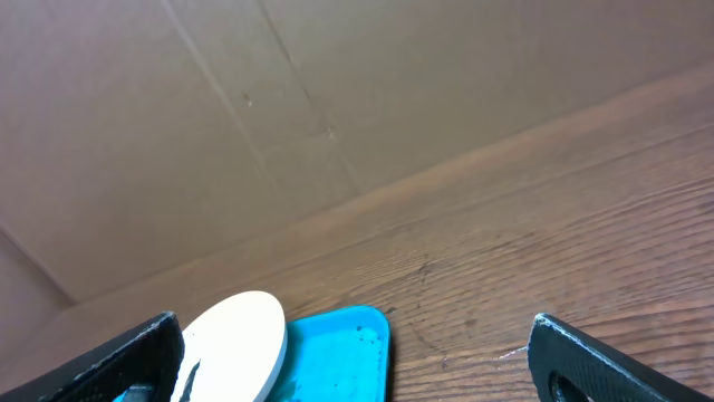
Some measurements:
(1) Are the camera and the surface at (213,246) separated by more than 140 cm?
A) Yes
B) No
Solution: B)
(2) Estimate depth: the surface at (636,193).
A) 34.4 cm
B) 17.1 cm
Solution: A)
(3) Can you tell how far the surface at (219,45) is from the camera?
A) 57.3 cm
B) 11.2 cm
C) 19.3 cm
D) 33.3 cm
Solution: A)
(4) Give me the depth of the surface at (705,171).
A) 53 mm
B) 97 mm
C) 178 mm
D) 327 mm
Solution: D)
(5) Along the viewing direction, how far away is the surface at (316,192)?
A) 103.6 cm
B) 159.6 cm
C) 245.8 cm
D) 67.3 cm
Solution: D)
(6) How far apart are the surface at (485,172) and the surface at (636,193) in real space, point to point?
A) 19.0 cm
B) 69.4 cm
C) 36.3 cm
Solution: A)
